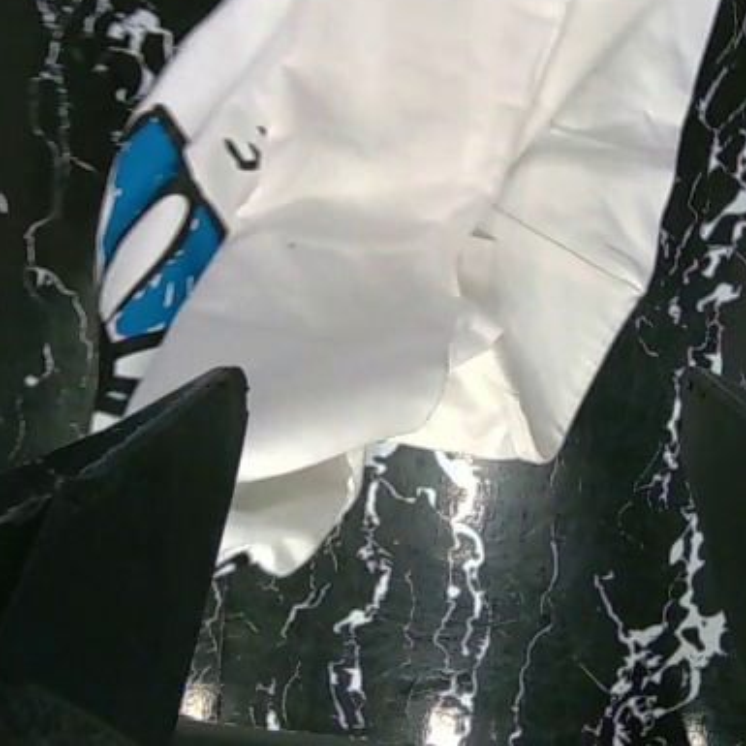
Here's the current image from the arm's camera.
Prompt: Current distance from fingertips to the cloth at 390,183? No need to be exact. Tell me briefly.
Response: The cloth at 390,183 lies roughly 219 millimetres from the fingertips.

